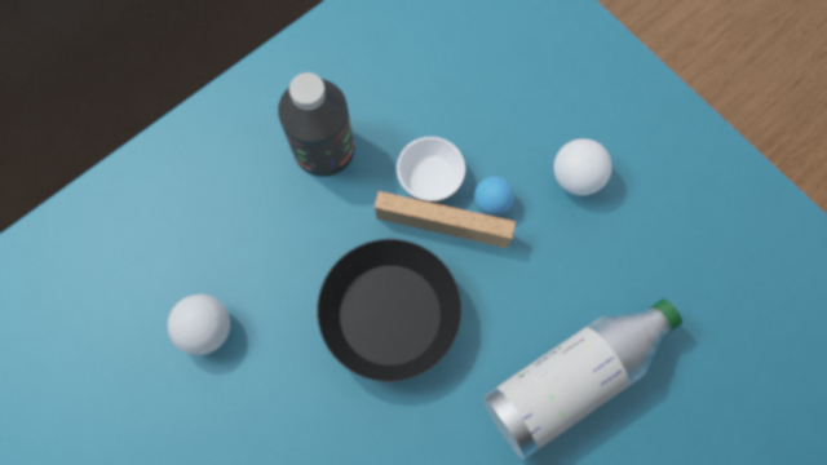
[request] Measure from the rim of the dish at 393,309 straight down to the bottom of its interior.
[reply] 34 mm
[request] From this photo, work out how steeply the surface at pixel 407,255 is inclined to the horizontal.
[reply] 61 deg
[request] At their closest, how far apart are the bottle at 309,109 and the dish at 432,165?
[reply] 51 mm
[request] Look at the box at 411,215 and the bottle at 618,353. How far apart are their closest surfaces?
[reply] 109 mm
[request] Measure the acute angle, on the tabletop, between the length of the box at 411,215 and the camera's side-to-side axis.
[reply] 13 deg
